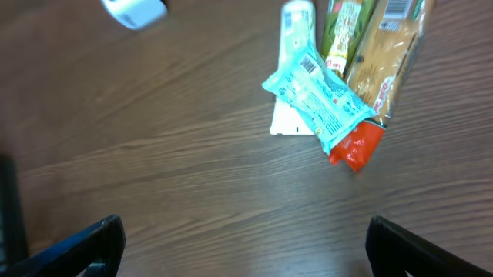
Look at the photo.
I need the approach-axis distance from the fingertips to the black barcode seen at 306,65. Give it in centimetres. Number only.
25.3
Q: lateral offset of the black barcode seen at 306,65 from the end effector's fingertips. Give it in centimetres.
7.7 to the right
find the forward offset of the pale green packet seen at 305,85 from the fingertips along the tool axis
Give it in centimetres. Number only.
24.5
gripper has to go left to reach the pale green packet seen at 305,85?
no
